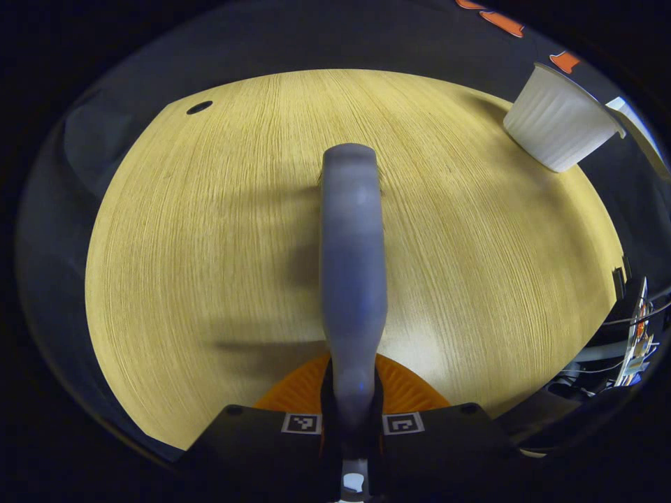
Camera-to-point (205,275) range? Answer in a sentence.
Answer:
I'd say 14.6 centimetres.
Camera-to-point (232,316) range? Answer in a sentence.
Answer:
I'd say 13.8 centimetres.
Camera-to-point (450,412) range? Answer in a sentence.
Answer:
I'd say 5.3 centimetres.
Camera-to-point (391,198) range? Answer in a sentence.
Answer:
I'd say 17.2 centimetres.
Camera-to-point (320,371) range? Answer in a sentence.
Answer:
I'd say 9.8 centimetres.
